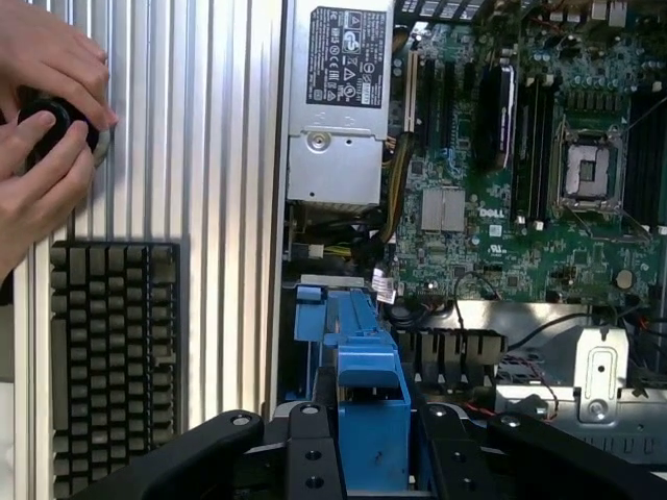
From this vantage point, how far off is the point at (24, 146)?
about 37.6 cm

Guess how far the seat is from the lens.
not in view

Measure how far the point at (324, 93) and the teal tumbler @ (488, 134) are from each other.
can't see any teal tumbler

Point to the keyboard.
(115, 354)

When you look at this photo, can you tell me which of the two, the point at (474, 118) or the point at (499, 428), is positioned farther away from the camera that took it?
the point at (474, 118)

